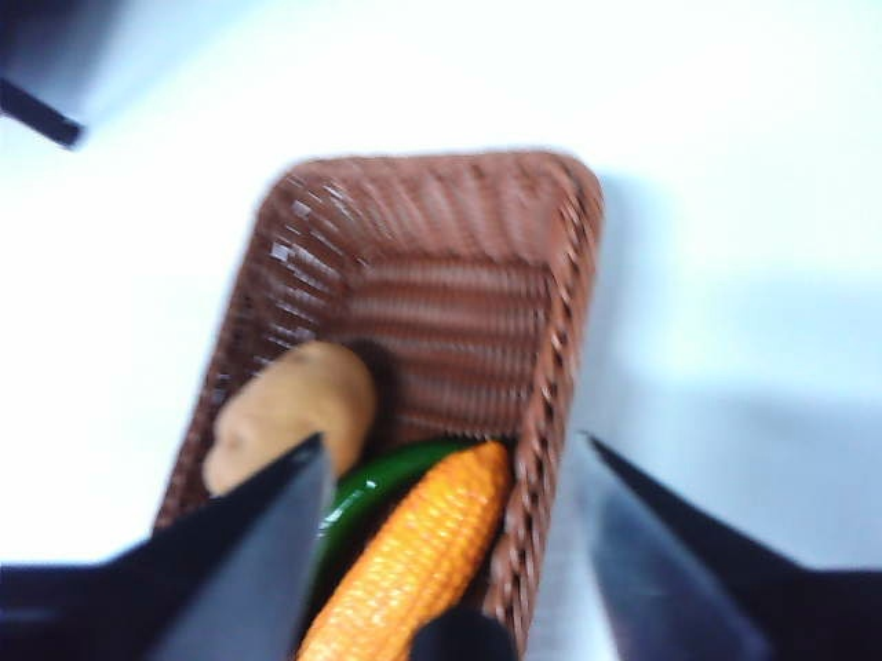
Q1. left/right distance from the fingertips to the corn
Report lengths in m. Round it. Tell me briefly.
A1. Just about 0.01 m left.

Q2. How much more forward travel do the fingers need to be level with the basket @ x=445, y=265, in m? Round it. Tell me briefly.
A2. Around 0.24 m forward.

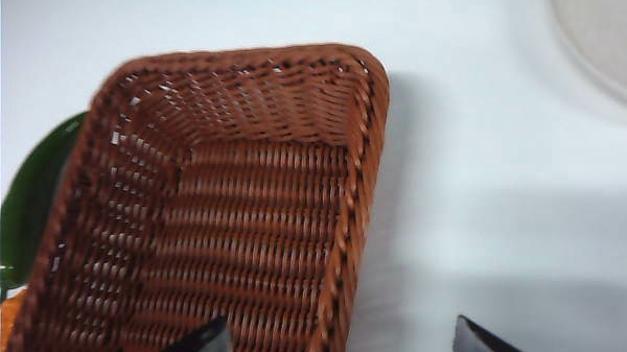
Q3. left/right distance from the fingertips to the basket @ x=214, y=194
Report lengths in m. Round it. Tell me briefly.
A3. Just about 0.09 m left.

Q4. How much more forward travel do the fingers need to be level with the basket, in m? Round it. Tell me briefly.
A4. Around 0.20 m forward.

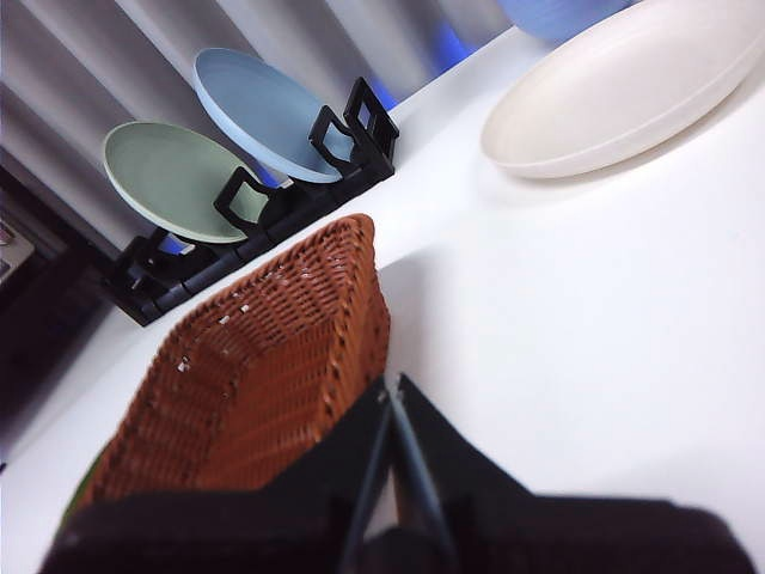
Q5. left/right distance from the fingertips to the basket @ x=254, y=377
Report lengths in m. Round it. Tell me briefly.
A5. Just about 0.11 m left.

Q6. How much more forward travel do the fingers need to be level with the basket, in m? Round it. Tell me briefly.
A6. Around 0.25 m forward.

